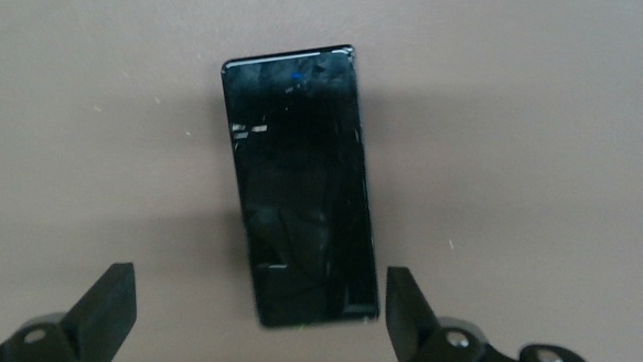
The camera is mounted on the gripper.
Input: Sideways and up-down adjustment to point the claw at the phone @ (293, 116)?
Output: Right by 1.2 cm / up by 5.5 cm.
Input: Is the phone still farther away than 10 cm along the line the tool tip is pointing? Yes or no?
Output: No.
